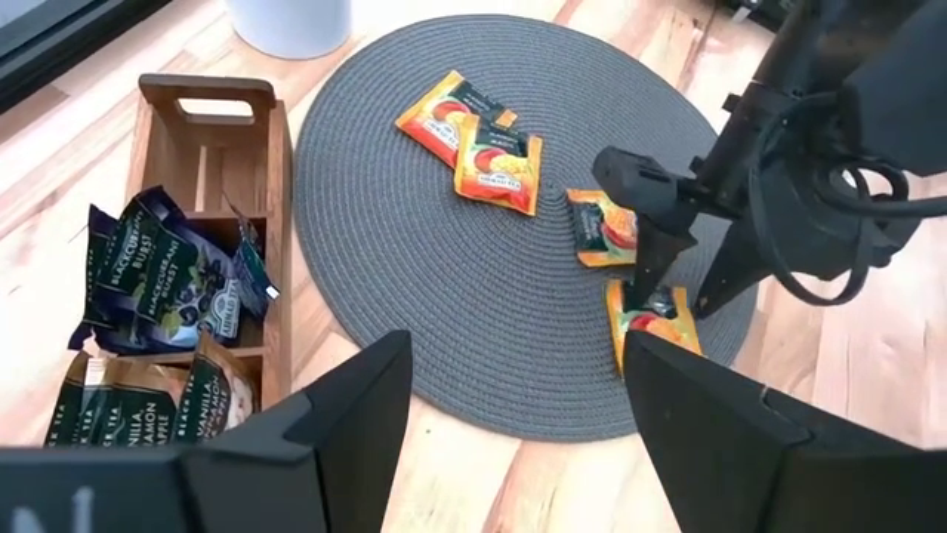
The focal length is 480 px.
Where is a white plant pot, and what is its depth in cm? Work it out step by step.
Pixel: (293, 28)
Edges: (236, 29), (349, 29)
Span in the image = 349 − 236 = 113 px
Real span ≈ 8.4 cm
Distance from the camera = focal length × real span ÷ span in the image = 480 × 8.4 ÷ 113 = 35.7 cm
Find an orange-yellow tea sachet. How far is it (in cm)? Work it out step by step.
Pixel: (497, 154)
Edges: (459, 153), (539, 176)
Span in the image = √((539 − 459)² + (176 − 153)²) = 83 px
Real span ≈ 6.3 cm
Distance from the camera = focal length × real span ÷ span in the image = 480 × 6.3 ÷ 83 = 36.4 cm
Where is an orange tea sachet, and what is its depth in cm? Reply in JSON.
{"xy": [662, 317], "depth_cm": 33.5}
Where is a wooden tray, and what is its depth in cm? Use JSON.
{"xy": [212, 156], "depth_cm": 30.4}
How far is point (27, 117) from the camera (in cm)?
30.4
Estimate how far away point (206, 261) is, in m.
0.241
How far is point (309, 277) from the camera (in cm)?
30.4
